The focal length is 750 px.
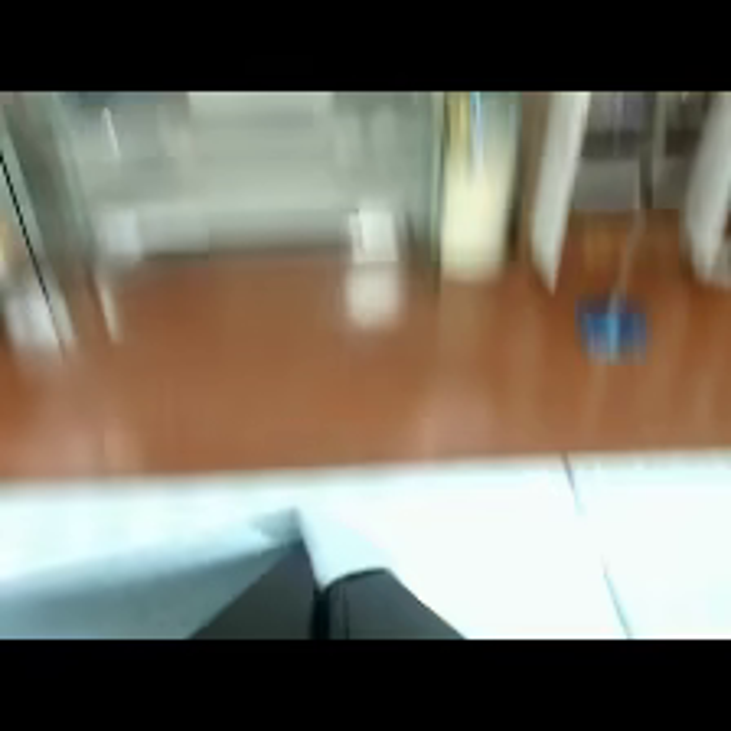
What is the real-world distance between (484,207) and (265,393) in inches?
19.75

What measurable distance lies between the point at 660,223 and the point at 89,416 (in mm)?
1075

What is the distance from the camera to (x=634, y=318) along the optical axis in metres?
1.155

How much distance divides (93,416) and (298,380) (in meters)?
0.291

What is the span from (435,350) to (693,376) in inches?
14.11

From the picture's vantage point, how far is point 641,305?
3.901 ft

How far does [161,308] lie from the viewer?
1.231m

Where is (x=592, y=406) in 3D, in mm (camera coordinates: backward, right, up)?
(-1009, 371, 1)

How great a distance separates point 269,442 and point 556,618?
413mm

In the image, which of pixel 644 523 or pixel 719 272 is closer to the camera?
pixel 644 523

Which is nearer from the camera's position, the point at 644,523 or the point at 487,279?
the point at 644,523

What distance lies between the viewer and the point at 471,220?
1253 mm

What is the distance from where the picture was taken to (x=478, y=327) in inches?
45.68

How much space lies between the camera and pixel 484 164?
118.5cm

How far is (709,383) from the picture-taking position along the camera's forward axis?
3.400 ft

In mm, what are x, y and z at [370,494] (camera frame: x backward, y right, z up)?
(-905, 64, -106)

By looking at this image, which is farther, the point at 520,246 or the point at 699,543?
the point at 520,246

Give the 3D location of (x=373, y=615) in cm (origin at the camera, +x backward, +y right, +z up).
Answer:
(-14.2, 1.1, -4.0)

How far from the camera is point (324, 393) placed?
105.2cm

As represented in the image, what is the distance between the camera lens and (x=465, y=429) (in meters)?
0.985

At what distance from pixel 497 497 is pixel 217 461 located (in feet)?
1.154
